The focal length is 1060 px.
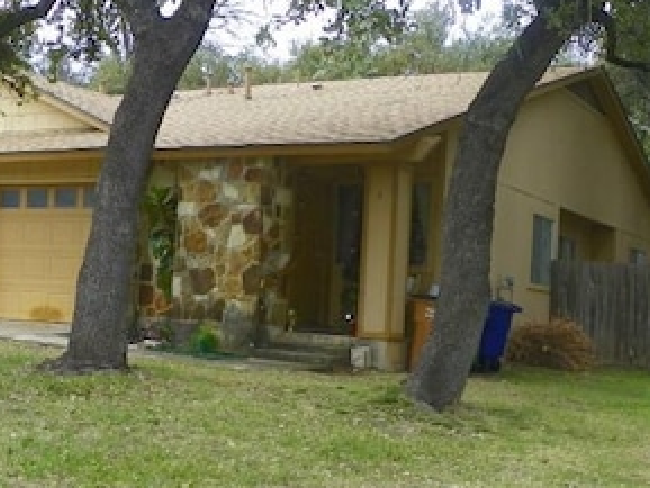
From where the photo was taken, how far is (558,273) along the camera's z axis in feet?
56.9

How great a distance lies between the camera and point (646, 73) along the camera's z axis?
509 inches

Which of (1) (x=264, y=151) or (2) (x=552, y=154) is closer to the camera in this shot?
(1) (x=264, y=151)

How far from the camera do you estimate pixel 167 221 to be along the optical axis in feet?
45.9

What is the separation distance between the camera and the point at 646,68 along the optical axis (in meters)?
12.4

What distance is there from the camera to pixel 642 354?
1740cm

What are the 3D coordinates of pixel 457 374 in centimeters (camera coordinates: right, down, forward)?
(118, 116, 934)

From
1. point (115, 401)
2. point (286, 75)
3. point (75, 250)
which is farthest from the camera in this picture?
point (286, 75)

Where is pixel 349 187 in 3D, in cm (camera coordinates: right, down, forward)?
(35, -78, 1519)

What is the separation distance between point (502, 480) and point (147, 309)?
26.6ft

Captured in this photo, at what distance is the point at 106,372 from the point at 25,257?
262 inches

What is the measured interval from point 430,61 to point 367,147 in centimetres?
1551

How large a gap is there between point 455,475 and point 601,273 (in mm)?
11370

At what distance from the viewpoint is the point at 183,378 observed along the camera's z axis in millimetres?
10111

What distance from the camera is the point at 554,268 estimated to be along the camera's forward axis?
1722 cm

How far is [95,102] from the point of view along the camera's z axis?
17173 mm

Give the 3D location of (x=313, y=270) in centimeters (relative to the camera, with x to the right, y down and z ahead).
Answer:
(-16, 40, 1529)

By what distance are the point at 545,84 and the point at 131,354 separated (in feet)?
23.5

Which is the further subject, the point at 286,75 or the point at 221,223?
the point at 286,75

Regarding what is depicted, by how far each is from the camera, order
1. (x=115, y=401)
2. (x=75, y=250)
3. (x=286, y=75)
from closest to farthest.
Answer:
(x=115, y=401) → (x=75, y=250) → (x=286, y=75)

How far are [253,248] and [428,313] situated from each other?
7.66ft

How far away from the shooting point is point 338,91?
16875 millimetres

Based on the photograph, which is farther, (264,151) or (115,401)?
(264,151)
